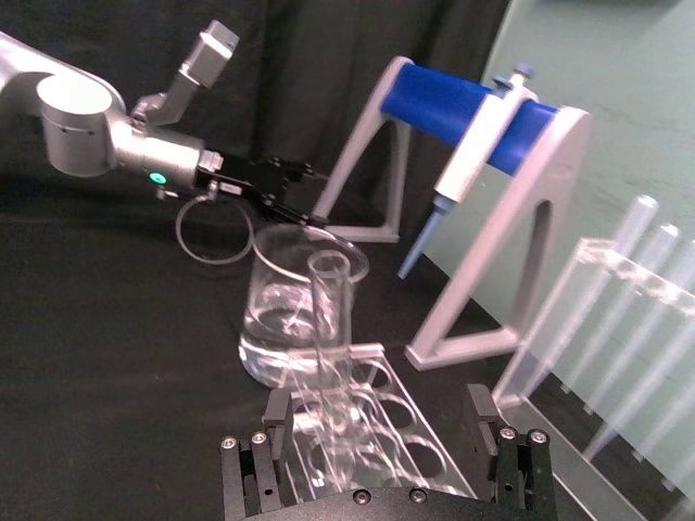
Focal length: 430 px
Point (344,140) — depth?
[A] 97.6 centimetres [B] 183.0 centimetres
[A] 97.6 centimetres
How far away from the viewer does point (215,66) sit?
[A] 8.4 centimetres [B] 36.4 centimetres [C] 17.4 centimetres
[B] 36.4 centimetres
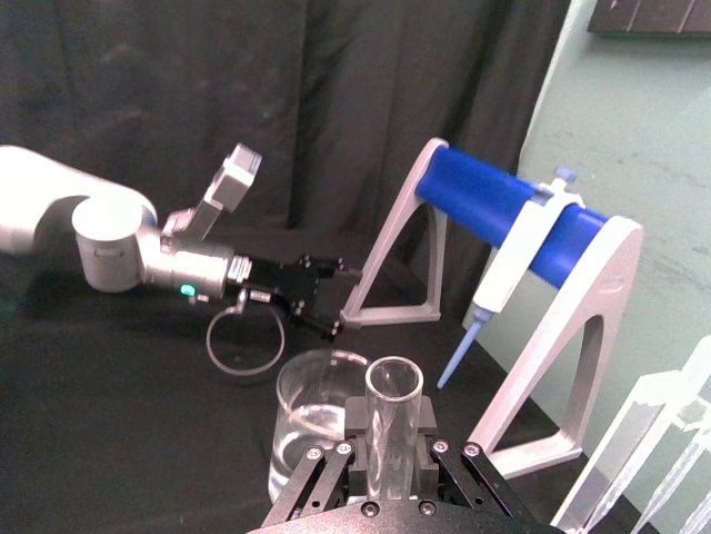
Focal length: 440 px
Point (236,187) — depth?
[A] 36.4 centimetres [B] 170.1 centimetres [C] 78.7 centimetres [D] 367.6 centimetres
[A] 36.4 centimetres
How far away from the viewer does point (496,132) sit?
[A] 682.3 centimetres [B] 92.9 centimetres [C] 351.0 centimetres [D] 180.6 centimetres
[B] 92.9 centimetres
